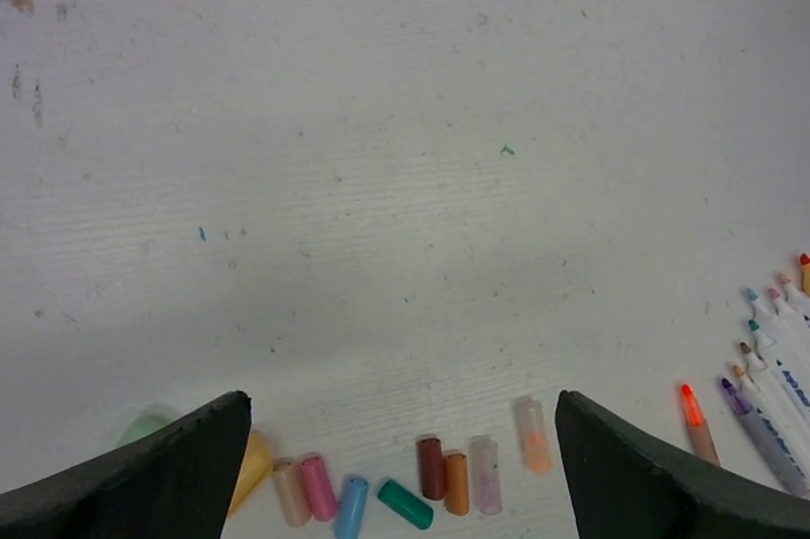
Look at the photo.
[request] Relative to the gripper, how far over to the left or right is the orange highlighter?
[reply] 0.165 m to the right or so.
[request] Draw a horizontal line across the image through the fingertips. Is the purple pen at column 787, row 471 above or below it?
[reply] In the image, the purple pen at column 787, row 471 is below the fingertips.
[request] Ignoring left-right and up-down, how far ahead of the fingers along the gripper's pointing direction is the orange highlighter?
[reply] Approximately 0.075 m.
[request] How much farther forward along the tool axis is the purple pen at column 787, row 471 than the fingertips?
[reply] 0.063 m along the approach axis.
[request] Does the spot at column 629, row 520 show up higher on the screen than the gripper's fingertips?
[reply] No.
